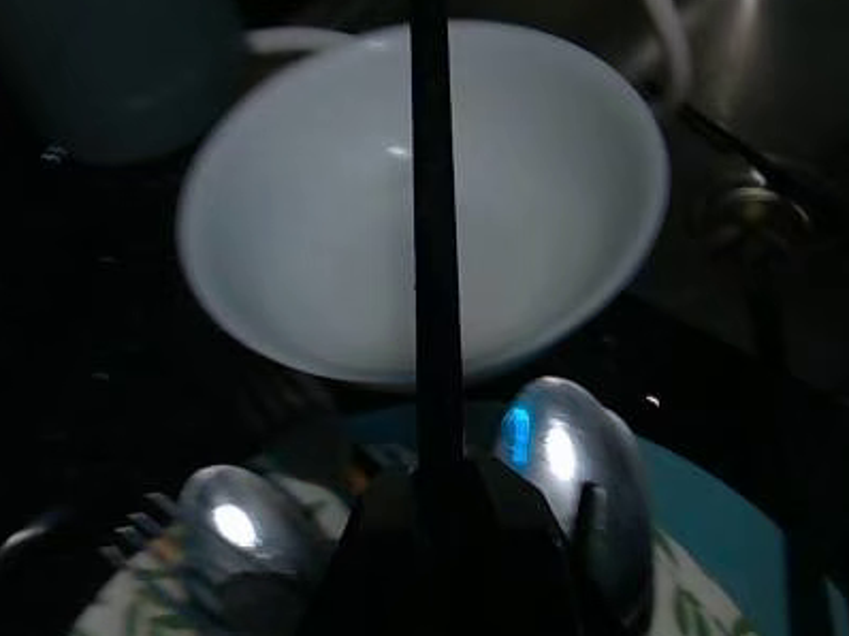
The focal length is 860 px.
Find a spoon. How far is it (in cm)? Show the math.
Position in the image: (551, 419)
Endpoints: (522, 390), (652, 560)
Size in the image = sqrt((652 - 522)^2 + (560 - 390)^2) = 214 px
Physical size: about 5.3 cm
Depth = focal length * physical size / size in the image = 860 * 5.3 / 214 = 21.3 cm
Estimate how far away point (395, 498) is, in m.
0.092
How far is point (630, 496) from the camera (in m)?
0.216
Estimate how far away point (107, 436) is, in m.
0.302
